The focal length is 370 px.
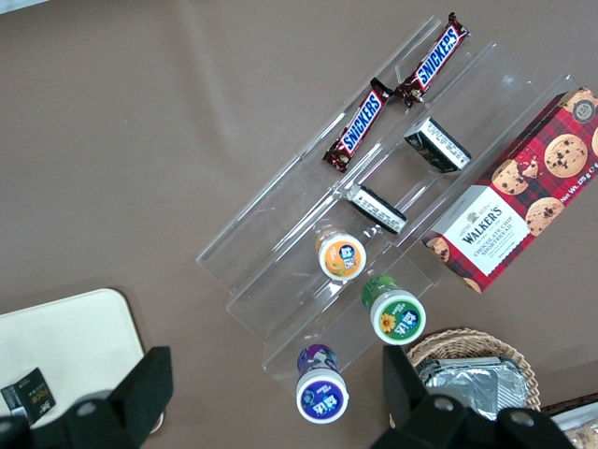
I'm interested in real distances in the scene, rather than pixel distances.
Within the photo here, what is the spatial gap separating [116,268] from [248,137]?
284 millimetres

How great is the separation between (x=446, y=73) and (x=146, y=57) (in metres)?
0.436

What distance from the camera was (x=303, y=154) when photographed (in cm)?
55.8

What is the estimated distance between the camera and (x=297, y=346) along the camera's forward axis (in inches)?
21.90

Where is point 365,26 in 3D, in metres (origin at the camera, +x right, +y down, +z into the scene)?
(0.089, -0.285, 0.544)

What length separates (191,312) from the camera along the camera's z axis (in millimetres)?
581

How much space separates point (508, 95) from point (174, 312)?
60.5 centimetres

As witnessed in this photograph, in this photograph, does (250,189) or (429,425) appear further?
(250,189)

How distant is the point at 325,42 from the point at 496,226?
1.149 ft

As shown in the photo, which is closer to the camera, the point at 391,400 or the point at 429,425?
the point at 429,425

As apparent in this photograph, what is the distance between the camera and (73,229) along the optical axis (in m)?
0.557

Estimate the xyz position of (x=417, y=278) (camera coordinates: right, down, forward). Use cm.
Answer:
(17.0, 8.6, 56.1)

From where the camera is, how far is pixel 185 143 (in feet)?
1.813

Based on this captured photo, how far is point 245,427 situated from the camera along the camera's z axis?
60.5cm

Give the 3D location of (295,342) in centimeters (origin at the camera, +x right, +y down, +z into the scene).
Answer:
(-1.3, 18.2, 55.6)

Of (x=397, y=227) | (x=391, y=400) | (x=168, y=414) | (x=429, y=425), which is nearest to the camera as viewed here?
(x=429, y=425)

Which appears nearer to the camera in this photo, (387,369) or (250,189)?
(387,369)

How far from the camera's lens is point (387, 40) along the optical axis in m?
0.548

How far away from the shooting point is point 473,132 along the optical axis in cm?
56.4

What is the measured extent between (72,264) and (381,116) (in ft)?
1.695

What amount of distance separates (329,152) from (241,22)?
0.748 ft

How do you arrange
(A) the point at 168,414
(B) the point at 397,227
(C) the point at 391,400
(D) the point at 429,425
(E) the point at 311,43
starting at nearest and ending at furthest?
(D) the point at 429,425, (C) the point at 391,400, (B) the point at 397,227, (E) the point at 311,43, (A) the point at 168,414

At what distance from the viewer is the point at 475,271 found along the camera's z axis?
406mm
